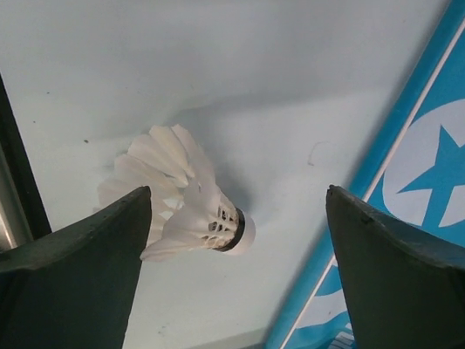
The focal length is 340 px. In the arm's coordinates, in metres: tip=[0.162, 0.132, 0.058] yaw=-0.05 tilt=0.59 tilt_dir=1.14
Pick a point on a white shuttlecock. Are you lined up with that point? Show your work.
White shuttlecock: at (194, 216)
Spot straight below the gripper: (219, 158)
Error right in the picture ≈ -0.020 m
Error up in the picture ≈ -0.007 m
Picture right, in the arm's axes = (cos(yaw), sin(yaw)) = (cos(-0.05), sin(-0.05)) = (0.999, -0.050)
Picture up, in the arm's axes = (-sin(yaw), cos(yaw)) = (0.050, 0.999)
Move = error right × picture right + error up × picture up = -0.020 × (0.999, -0.050) + (-0.007) × (0.050, 0.999) = (-0.020, -0.006) m
Target = tip + move = (0.162, 0.132) + (-0.020, -0.006) = (0.142, 0.126) m
Length of the move = √((-0.020)² + (-0.006)²) = 0.021 m
Lined up (within 0.02 m)? 0.021 ≥ 0.02, so no
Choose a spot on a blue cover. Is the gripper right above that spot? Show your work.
Blue cover: at (447, 181)
Spot straight below the gripper: (219, 158)
Error right in the picture ≈ 0.152 m
Error up in the picture ≈ -0.028 m
Picture right, in the arm's axes = (cos(yaw), sin(yaw)) = (cos(-0.05), sin(-0.05)) = (0.999, -0.050)
Picture up, in the arm's axes = (-sin(yaw), cos(yaw)) = (0.050, 0.999)
Move = error right × picture right + error up × picture up = 0.152 × (0.999, -0.050) + (-0.028) × (0.050, 0.999) = (0.150, -0.036) m
Target = tip + move = (0.162, 0.132) + (0.150, -0.036) = (0.312, 0.096) m
Length of the move = √(0.150² + (-0.036)²) = 0.154 m
Lined up (within 0.02 m)? 0.154 ≥ 0.02, so no
